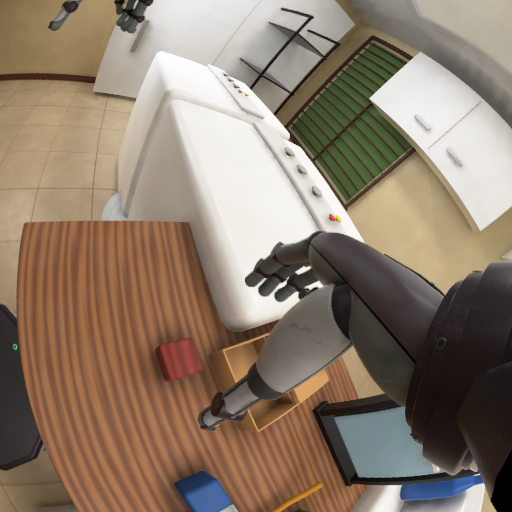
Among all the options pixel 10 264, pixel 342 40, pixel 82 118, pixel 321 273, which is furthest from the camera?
pixel 342 40

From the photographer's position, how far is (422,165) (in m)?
1.83

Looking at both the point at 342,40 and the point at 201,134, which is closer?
the point at 201,134

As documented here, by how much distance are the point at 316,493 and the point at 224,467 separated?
218mm

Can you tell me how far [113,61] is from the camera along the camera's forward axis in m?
1.32

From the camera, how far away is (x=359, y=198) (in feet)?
8.03

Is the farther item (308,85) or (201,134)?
(308,85)

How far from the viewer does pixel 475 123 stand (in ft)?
3.48

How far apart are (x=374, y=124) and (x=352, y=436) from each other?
115.56 inches

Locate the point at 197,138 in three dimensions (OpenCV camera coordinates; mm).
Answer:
(-143, -288, 496)

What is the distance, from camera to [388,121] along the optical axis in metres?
1.97

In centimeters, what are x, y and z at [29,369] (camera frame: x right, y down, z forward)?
(-27.8, 13.9, 15.4)

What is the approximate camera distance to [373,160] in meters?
2.19

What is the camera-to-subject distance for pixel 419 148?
1.58 meters

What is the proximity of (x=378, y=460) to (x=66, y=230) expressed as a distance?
673 mm

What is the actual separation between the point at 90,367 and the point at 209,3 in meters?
2.68

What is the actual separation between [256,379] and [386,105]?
8.464ft

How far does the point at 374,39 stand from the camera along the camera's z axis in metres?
1.79

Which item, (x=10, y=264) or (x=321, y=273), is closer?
(x=321, y=273)

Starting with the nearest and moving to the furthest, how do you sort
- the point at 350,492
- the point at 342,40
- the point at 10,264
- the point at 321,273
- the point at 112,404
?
the point at 321,273, the point at 112,404, the point at 350,492, the point at 10,264, the point at 342,40

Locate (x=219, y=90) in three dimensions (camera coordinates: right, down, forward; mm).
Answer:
(-165, -750, 836)

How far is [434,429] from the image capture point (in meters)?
0.03

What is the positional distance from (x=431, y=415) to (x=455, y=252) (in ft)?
8.31
